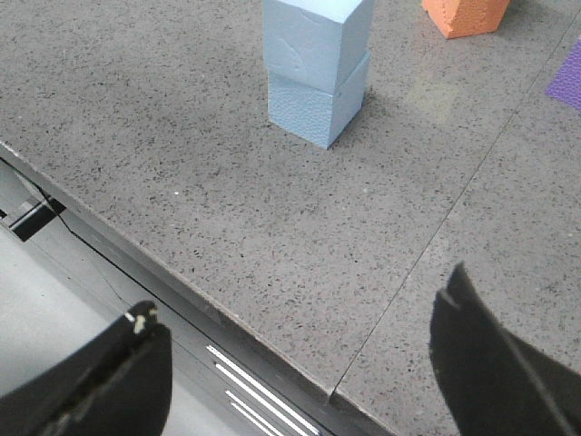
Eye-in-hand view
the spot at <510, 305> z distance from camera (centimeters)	30.5
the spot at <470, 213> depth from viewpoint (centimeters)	34.6
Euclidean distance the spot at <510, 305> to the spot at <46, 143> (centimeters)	37.6
